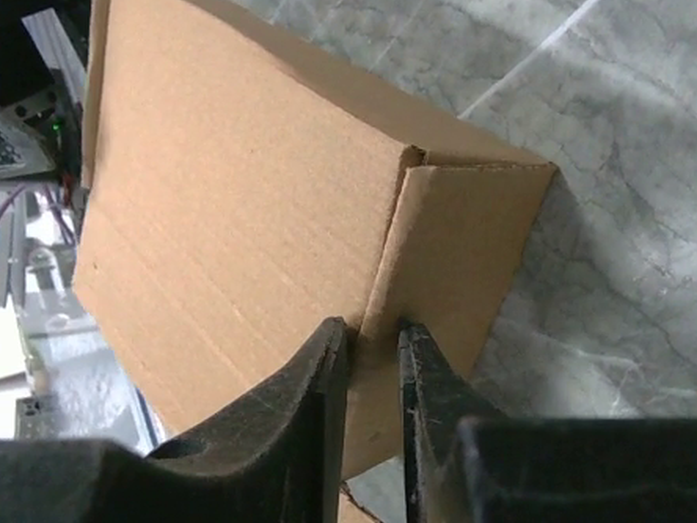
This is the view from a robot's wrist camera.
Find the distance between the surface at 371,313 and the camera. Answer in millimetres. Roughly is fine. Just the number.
140

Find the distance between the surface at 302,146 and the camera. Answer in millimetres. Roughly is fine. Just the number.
154

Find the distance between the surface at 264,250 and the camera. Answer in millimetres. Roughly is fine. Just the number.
171

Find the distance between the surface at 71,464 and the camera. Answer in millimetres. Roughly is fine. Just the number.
35

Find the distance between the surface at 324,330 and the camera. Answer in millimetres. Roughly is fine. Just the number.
136

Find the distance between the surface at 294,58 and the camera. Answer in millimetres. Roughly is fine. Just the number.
173

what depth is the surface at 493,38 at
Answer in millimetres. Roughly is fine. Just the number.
170

